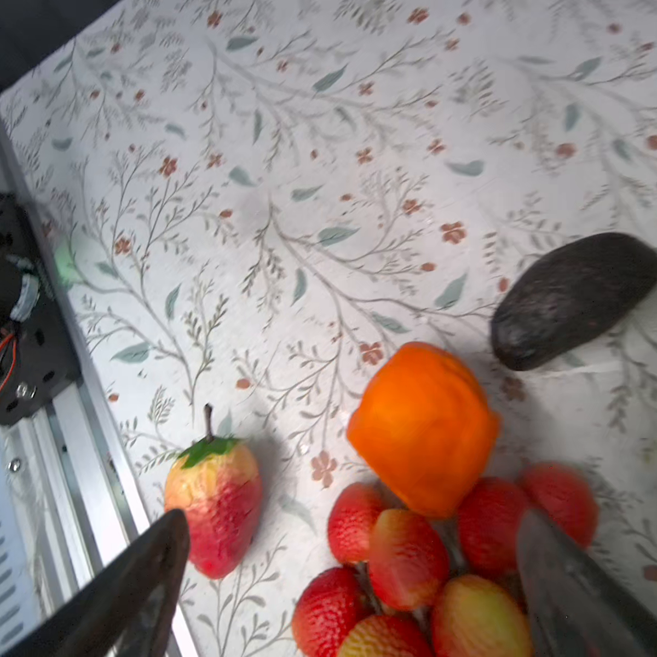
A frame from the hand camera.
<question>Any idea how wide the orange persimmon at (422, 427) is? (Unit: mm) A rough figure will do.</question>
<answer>61</answer>
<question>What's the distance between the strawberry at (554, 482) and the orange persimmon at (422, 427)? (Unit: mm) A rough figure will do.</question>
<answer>73</answer>
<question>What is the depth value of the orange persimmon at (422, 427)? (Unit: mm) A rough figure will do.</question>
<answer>159</answer>
